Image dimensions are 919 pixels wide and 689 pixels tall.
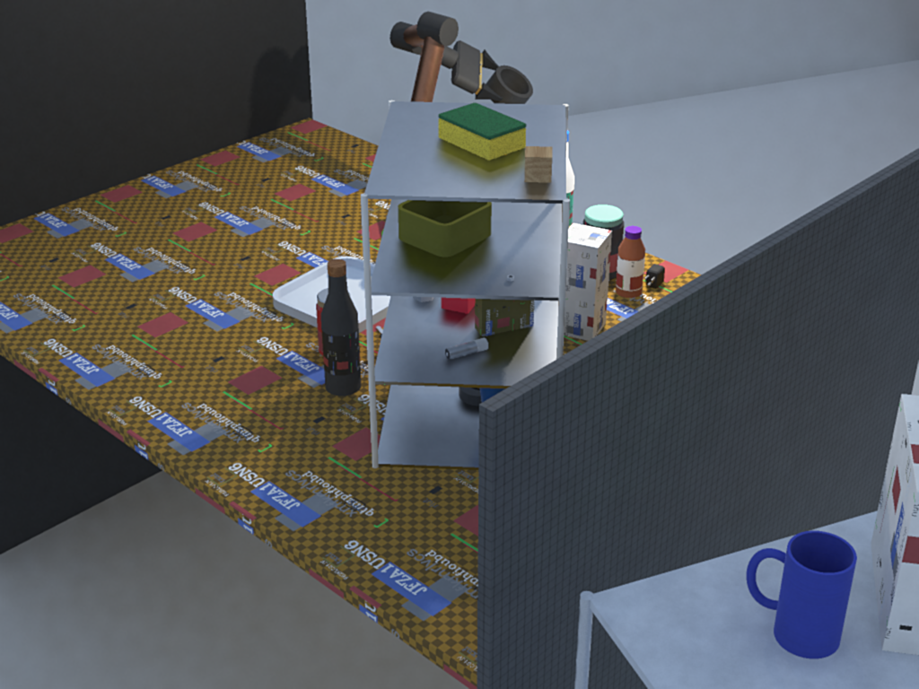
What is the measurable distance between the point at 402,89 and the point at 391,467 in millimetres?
3179

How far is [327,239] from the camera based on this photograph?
105.49 inches

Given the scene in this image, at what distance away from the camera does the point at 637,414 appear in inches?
64.72

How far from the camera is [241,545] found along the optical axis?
3.070 metres

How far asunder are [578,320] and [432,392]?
0.312 m

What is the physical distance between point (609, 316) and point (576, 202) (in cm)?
227.2

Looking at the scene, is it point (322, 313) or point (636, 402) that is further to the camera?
point (322, 313)

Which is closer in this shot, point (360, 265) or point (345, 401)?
point (345, 401)

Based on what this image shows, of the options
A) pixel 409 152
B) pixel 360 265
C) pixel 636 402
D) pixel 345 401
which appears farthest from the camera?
pixel 360 265

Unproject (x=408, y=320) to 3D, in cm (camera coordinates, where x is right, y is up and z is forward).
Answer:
(-8.0, 3.7, 209.8)

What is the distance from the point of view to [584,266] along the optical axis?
2272 mm

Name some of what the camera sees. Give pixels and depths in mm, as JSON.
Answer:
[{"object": "sponge", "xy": [482, 131], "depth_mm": 1885}, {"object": "bottle", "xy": [631, 264], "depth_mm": 2438}]

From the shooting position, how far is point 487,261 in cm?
194.9

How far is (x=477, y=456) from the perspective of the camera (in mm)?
2042

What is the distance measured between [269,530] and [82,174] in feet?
4.072

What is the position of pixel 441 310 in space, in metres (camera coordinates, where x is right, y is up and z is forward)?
(-0.028, 0.054, 2.124)

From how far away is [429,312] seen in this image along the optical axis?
2.120 m

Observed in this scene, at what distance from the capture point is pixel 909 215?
2036 millimetres
